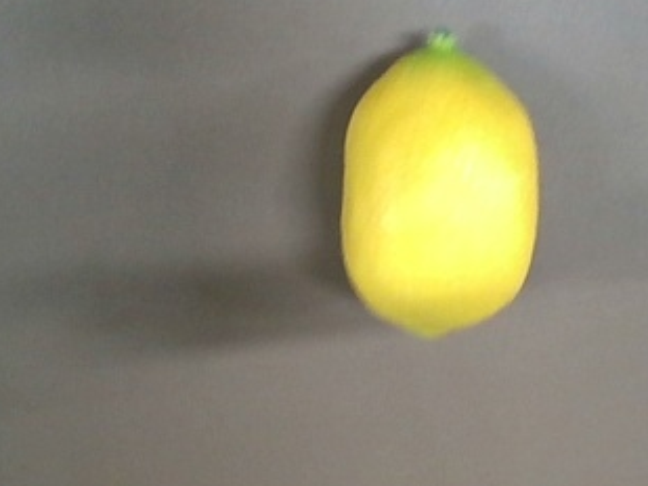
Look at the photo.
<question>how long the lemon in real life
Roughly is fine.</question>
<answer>It measures roughly 0.10 metres.</answer>
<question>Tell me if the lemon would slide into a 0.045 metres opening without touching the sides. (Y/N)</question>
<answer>N</answer>
